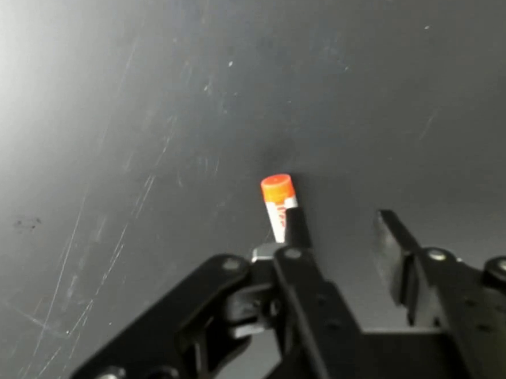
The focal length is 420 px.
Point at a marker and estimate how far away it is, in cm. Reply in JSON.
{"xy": [278, 197], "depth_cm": 22.6}
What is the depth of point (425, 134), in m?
0.214
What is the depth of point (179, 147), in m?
0.234
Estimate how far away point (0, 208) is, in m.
0.266
